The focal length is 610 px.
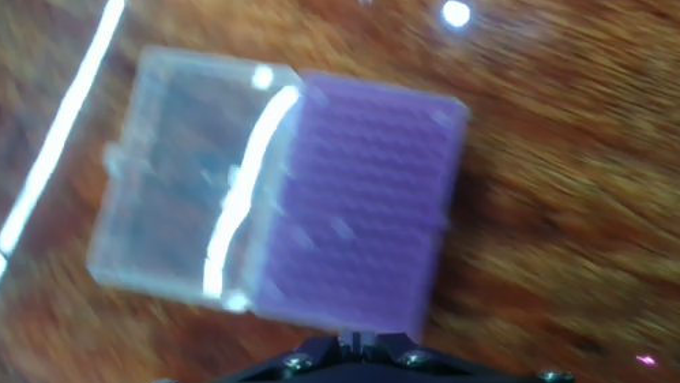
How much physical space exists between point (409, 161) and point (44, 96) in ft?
0.687

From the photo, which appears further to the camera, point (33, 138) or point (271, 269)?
point (33, 138)

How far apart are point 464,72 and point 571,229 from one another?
106mm

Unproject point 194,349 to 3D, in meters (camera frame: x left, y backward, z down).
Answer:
(0.079, -0.341, 0.085)

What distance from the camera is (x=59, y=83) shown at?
35.2cm

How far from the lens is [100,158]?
34.9cm

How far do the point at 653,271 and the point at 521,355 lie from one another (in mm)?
86

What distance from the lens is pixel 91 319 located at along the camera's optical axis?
1.129 ft

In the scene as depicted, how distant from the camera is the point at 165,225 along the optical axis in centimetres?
34.4

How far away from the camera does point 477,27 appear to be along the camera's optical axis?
346mm

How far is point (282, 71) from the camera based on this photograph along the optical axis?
0.348m

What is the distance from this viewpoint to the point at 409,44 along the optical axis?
347mm

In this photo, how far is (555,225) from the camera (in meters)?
0.338

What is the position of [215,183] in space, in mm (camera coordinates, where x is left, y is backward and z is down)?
(69, -344, -5)

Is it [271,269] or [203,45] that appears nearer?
[271,269]

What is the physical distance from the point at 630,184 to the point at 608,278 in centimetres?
5.4

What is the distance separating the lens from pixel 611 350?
0.334 m

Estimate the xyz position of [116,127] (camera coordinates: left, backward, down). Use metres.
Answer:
(0.124, -0.348, -0.036)

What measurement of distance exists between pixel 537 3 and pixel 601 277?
15.8 cm

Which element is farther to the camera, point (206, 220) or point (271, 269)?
point (206, 220)

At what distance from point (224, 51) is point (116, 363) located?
0.180m
